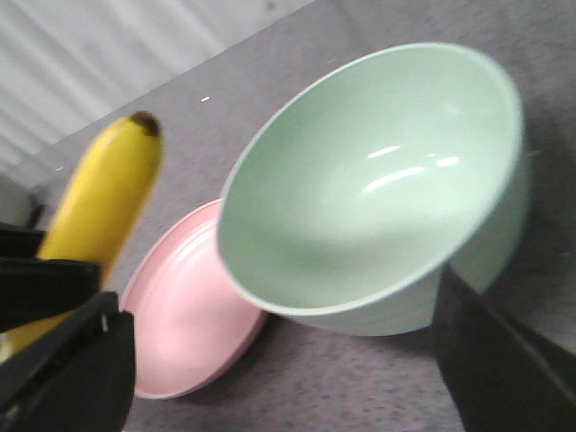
If the gripper swept sideways toward the banana, which of its sides, left or right, would the gripper reach last, as seen from the camera? Answer: left
If one arm comes in from the left edge of the photo and another from the right, which arm is farther from the banana, right or left? Answer: right
